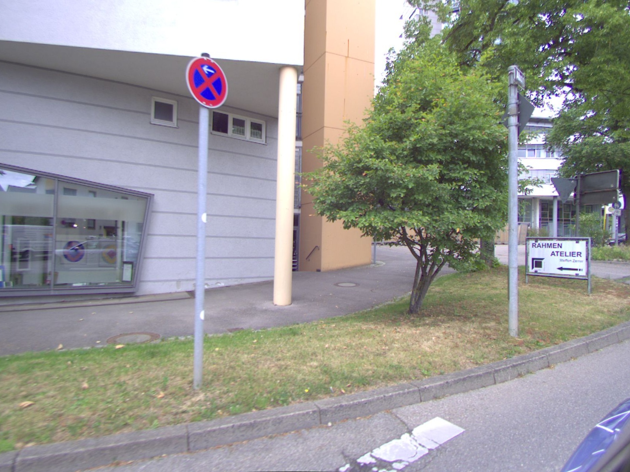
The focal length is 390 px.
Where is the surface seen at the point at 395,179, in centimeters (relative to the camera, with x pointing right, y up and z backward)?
(107, 74, -530)

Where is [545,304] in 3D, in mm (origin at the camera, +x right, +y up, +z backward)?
(4010, -1149, -7043)

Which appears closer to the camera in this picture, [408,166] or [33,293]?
[408,166]

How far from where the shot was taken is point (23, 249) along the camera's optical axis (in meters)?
10.6

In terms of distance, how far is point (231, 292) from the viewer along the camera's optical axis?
32.2ft

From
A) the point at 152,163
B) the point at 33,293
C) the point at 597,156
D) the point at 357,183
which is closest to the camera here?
the point at 357,183

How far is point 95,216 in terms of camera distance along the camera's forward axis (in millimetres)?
8953

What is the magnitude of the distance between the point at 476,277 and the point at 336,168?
580 centimetres

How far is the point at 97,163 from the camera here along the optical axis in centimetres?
925

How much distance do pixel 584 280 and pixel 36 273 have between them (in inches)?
574

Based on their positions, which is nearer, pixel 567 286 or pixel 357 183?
pixel 357 183

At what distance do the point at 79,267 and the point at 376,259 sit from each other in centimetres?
1023

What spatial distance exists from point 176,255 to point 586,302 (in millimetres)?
9100

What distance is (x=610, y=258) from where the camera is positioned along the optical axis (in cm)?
1820

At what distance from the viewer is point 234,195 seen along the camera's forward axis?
11265 millimetres

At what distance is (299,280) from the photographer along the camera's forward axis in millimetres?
11655

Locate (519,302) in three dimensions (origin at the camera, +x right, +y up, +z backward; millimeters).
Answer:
(3626, -1130, -7161)

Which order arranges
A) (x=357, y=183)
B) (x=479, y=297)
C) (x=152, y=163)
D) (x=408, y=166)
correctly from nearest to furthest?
(x=408, y=166) < (x=357, y=183) < (x=479, y=297) < (x=152, y=163)

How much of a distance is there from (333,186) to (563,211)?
226 feet

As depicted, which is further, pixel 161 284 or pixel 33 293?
pixel 161 284

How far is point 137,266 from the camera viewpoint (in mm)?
9412

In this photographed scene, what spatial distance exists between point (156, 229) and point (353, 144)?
6.42m

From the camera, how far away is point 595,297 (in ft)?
25.5
